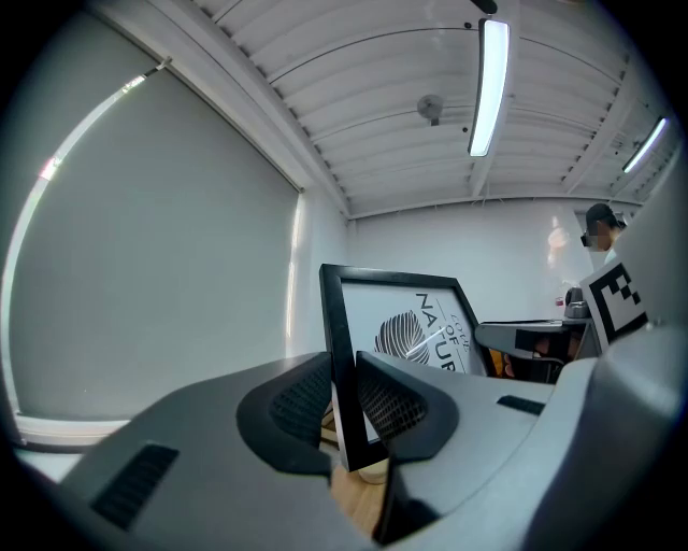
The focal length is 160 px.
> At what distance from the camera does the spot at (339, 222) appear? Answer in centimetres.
~252.2 centimetres.
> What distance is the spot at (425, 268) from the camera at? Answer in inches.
~94.3 inches.
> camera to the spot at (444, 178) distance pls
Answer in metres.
~2.065 metres.
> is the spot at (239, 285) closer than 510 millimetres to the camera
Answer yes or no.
No.
